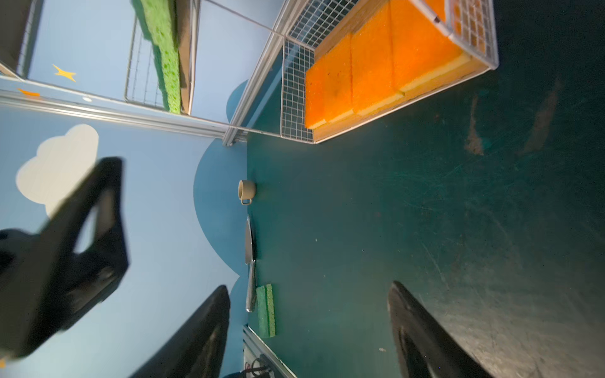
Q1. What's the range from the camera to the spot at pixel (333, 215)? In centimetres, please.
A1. around 38.0 cm

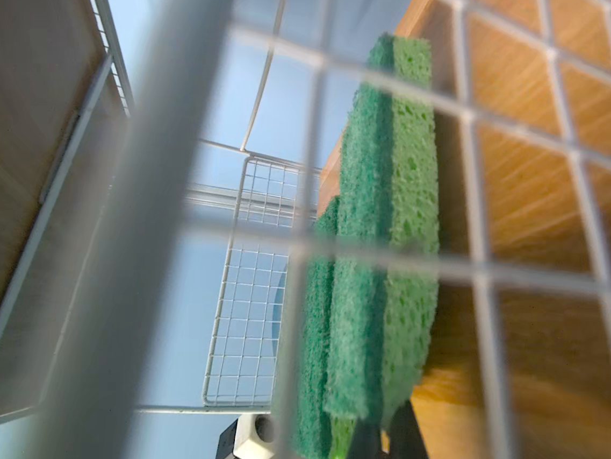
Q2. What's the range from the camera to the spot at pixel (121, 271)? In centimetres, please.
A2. around 4.0 cm

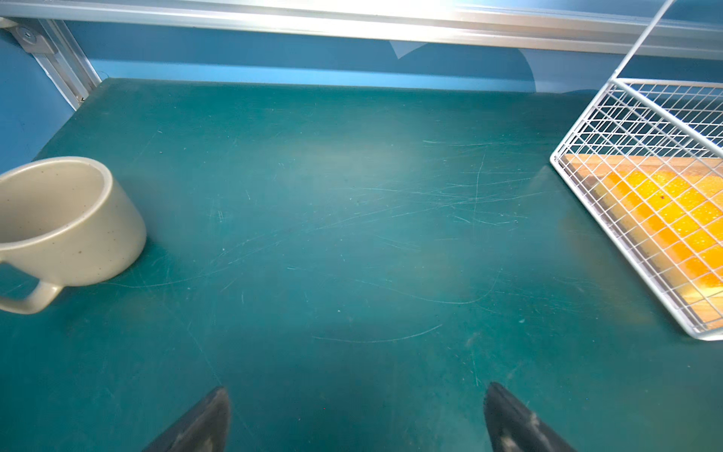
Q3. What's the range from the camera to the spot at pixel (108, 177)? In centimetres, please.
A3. around 16.0 cm

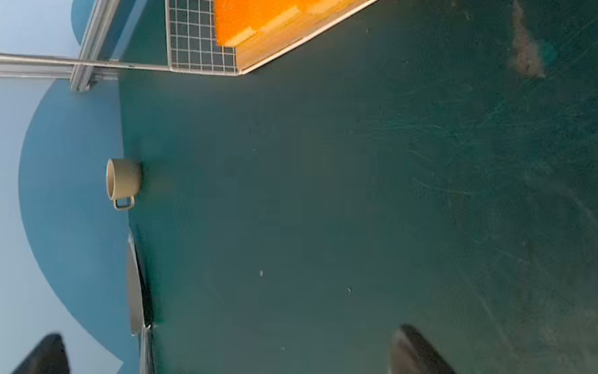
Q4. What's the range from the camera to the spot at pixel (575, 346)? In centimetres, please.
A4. around 23.5 cm

